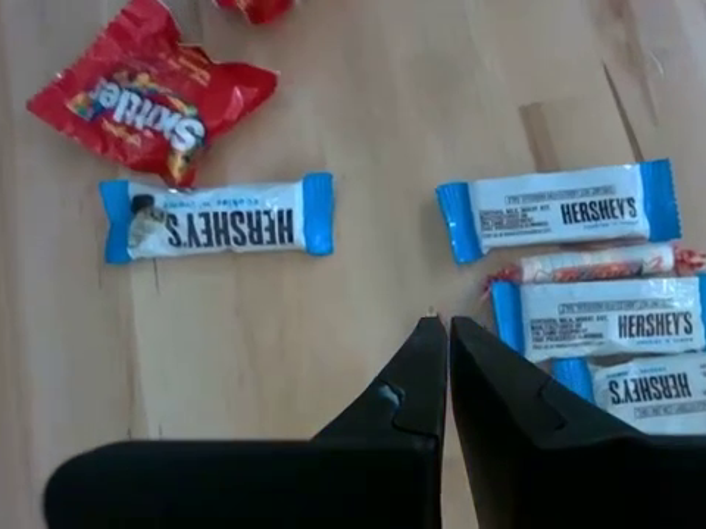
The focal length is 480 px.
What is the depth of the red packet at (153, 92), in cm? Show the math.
Physical size ≈ 5.8 cm
Edges: (112, 159), (183, 44)
Apparent size = √((183 - 112)² + (159 - 44)²) = 135 px
Distance from the camera = focal length × physical size / apparent size = 480 × 5.8 / 135 = 20.6 cm
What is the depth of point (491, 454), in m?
0.077
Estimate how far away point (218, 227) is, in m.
0.188
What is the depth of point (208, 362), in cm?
19.0
